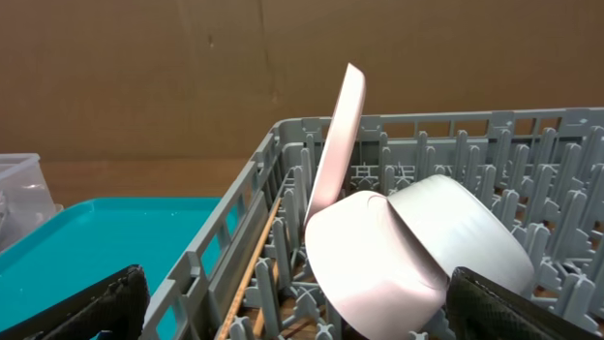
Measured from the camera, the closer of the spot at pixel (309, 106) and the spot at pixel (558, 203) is the spot at pixel (558, 203).
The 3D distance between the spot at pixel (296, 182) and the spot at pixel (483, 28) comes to 0.39 m.
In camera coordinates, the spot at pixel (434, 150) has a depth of 0.44 m.
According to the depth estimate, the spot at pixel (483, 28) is 0.49 m from the camera.
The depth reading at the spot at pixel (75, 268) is 0.38 m.
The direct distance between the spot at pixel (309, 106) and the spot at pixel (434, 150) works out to 0.25 m.
